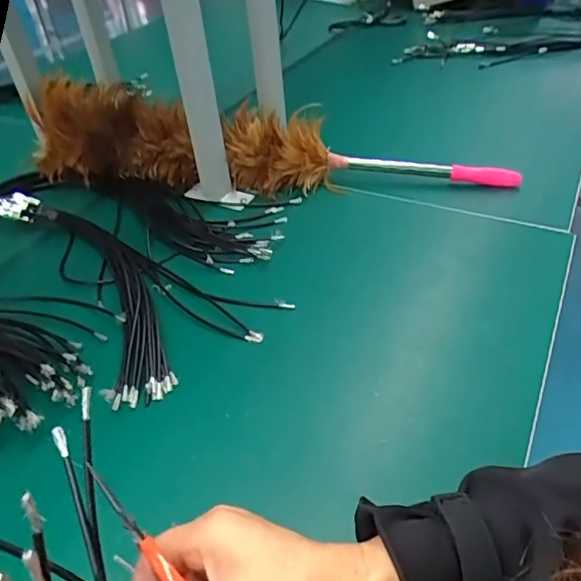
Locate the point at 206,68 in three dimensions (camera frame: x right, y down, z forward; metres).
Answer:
(-0.104, -0.273, 0.643)

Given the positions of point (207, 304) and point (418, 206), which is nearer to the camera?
point (207, 304)

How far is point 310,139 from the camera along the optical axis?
2.374ft

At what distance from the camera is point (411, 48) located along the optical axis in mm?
1124

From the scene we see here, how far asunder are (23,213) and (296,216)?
0.368 meters

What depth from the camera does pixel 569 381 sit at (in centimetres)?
161.0

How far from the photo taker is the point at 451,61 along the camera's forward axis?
3.554 feet

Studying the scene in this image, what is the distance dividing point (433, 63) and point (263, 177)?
0.639 meters

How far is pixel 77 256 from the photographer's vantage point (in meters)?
0.675

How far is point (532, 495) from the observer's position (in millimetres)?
291

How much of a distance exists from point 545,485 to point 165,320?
0.390 meters

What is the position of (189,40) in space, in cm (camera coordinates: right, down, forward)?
(-11.7, -29.0, 60.7)

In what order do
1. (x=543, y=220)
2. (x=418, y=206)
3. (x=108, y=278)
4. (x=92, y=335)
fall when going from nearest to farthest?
(x=92, y=335) → (x=108, y=278) → (x=418, y=206) → (x=543, y=220)

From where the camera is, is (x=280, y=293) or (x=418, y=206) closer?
(x=280, y=293)

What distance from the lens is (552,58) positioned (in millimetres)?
971

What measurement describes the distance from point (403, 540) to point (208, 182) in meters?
0.578

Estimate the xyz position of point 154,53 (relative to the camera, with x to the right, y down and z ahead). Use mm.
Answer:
(-301, -524, 1153)

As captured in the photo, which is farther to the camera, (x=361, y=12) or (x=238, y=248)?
(x=361, y=12)

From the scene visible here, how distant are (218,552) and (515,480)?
17.3 cm

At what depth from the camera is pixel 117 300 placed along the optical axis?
58.2 cm

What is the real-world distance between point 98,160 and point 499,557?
707mm

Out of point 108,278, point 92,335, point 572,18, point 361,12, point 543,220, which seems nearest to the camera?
point 92,335

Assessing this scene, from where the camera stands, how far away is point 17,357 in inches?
20.27
